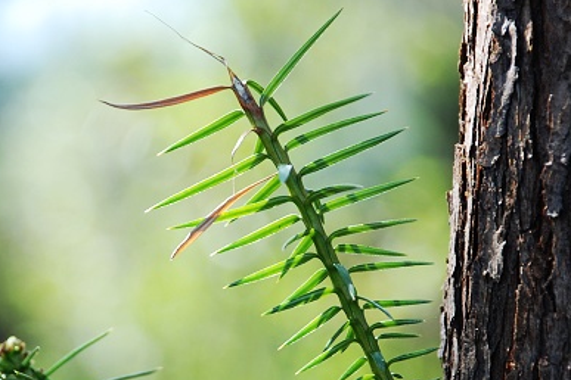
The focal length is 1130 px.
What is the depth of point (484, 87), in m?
0.35
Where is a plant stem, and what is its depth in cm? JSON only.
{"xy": [353, 304], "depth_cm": 34.5}
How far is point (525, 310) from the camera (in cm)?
33.9
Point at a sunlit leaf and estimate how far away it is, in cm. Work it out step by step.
Location: (168, 100)
Endpoints: (101, 102), (230, 89)
Apparent size = √((230 − 101)² + (102 − 89)²) = 130 px
Actual size ≈ 3.9 cm
Depth = focal length × actual size / apparent size = 1130 × 3.9 / 130 = 33.9 cm
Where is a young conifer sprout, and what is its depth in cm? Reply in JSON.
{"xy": [325, 255], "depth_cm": 34.1}
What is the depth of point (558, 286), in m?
0.33
